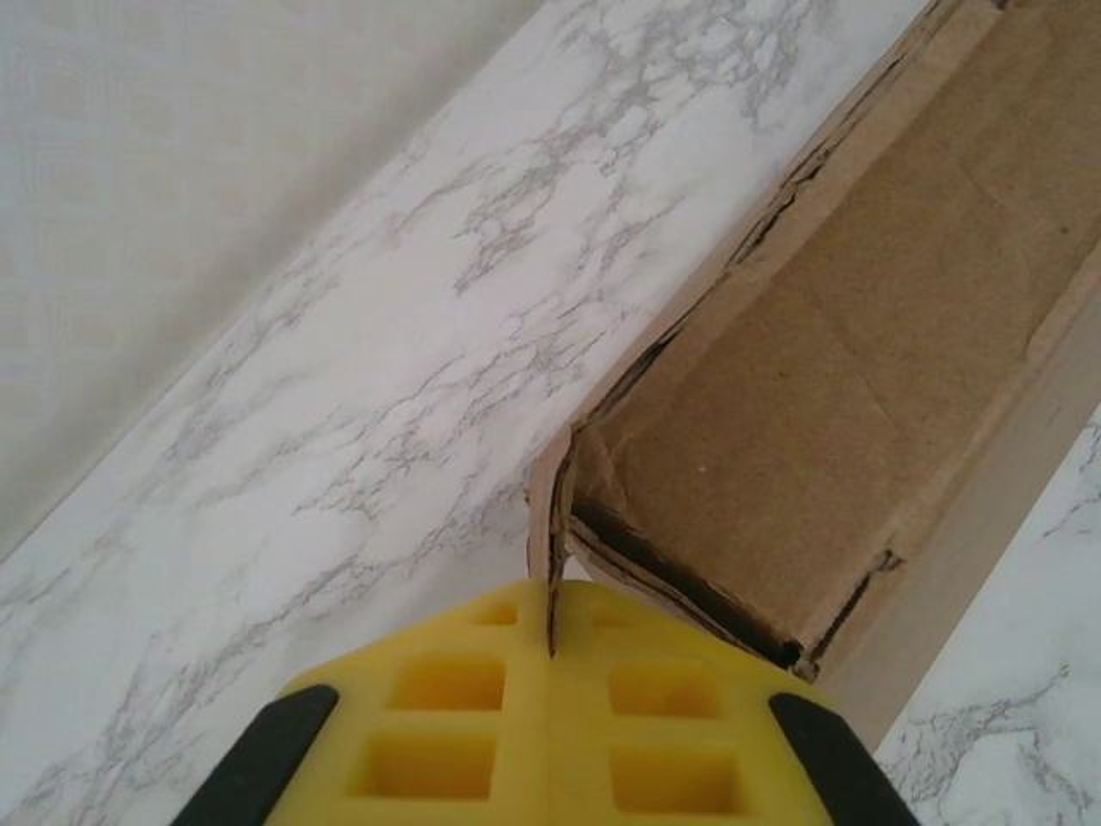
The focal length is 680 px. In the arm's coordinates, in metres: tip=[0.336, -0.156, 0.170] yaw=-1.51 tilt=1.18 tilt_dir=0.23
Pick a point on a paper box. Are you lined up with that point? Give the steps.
Paper box: pixel (826, 396)
Spot straight below the gripper: (740, 776)
Gap right in the picture ~ 0.043 m
Gap up in the picture ~ 0.026 m
Picture right, in the arm's axes = (cos(yaw), sin(yaw)) = (cos(-1.51), sin(-1.51)) = (0.061, -0.998)
Picture up, in the arm's axes = (-sin(yaw), cos(yaw)) = (0.998, 0.061)
Move = gap right * picture right + gap up * picture up = 0.043 * (0.061, -0.998) + 0.026 * (0.998, 0.061) = (0.029, -0.041) m
Goal = tip + move = (0.336, -0.156) + (0.029, -0.041) = (0.365, -0.197) m
Length of the move = sqrt(0.029**2 + (-0.041)**2) = 0.050 m
Lined up (within 0.02 m)? 0.050 >= 0.02, so no
